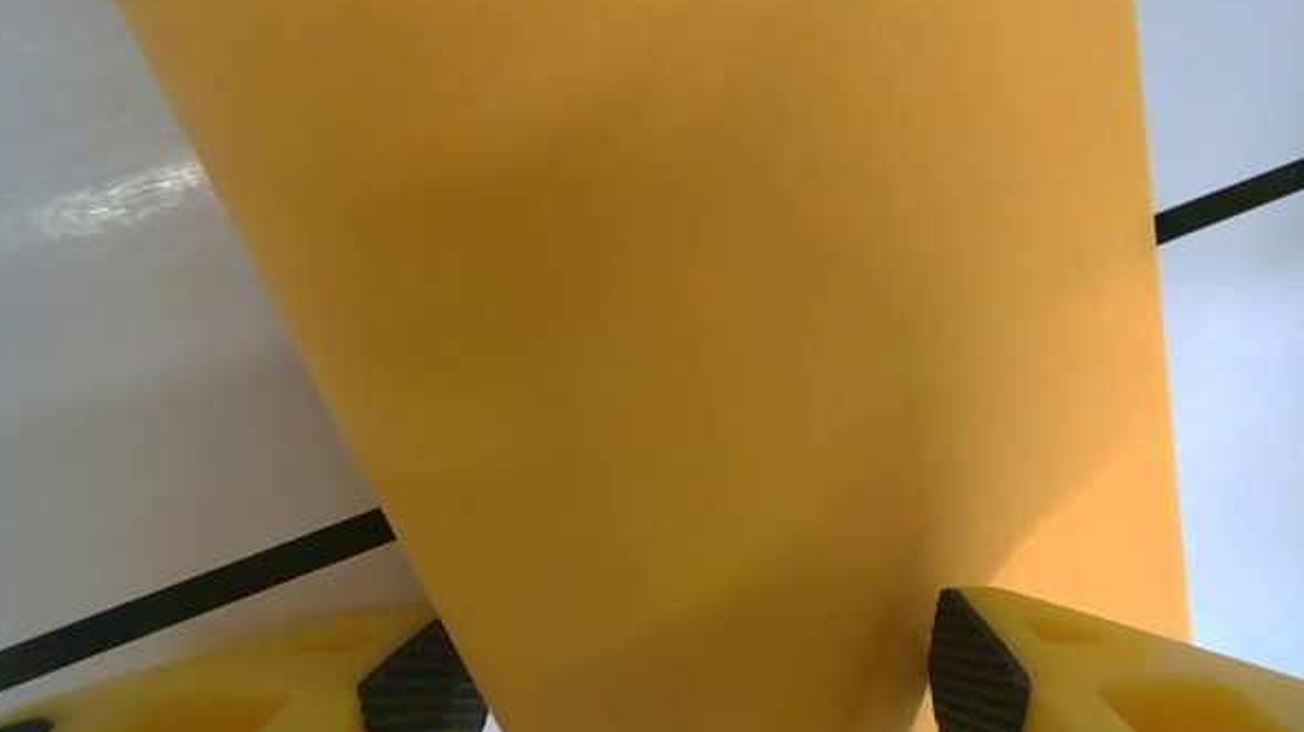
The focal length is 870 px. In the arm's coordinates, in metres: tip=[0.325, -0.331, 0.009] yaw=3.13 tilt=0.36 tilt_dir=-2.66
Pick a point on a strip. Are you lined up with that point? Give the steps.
Strip: at (201, 594)
Going straight down, the gripper lands at: (697, 625)
Offset right in the picture ≈ -0.047 m
Offset up in the picture ≈ 0.011 m
Picture right, in the arm's axes = (cos(yaw), sin(yaw)) = (cos(3.13), sin(3.13)) = (-1.000, 0.012)
Picture up, in the arm's axes = (-sin(yaw), cos(yaw)) = (-0.012, -1.000)
Move = offset right · picture right + offset up · picture up = -0.047 · (-1.000, 0.012) + 0.011 · (-0.012, -1.000) = (0.047, -0.012) m
Target = tip + move = (0.325, -0.331) + (0.047, -0.012) = (0.372, -0.343) m
Length of the move = √(0.047² + (-0.012)²) = 0.049 m
Lined up (within 0.02 m)? 0.049 ≥ 0.02, so no
